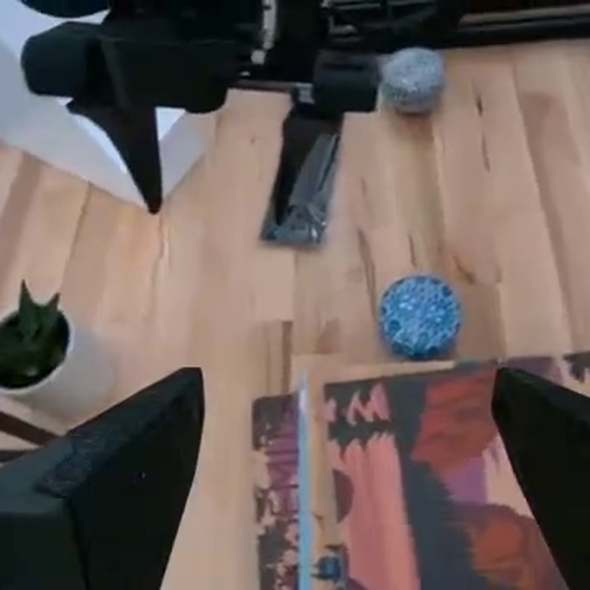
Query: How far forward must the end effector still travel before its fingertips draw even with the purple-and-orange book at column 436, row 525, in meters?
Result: around 0.164 meters
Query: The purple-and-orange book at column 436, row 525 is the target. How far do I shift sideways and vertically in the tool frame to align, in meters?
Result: right 0.069 meters, then down 0.186 meters
